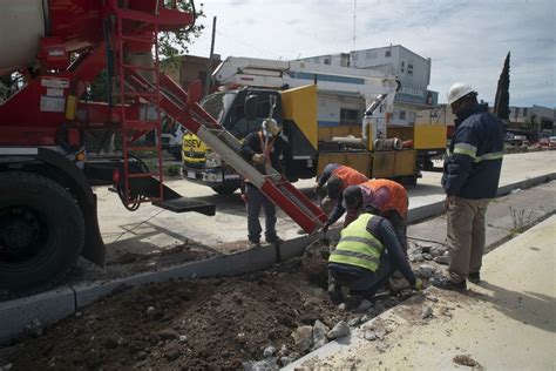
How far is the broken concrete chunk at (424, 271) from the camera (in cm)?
484.0
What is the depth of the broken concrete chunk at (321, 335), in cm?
340.0
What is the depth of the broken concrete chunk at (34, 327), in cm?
360.8
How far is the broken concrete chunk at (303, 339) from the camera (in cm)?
343.2
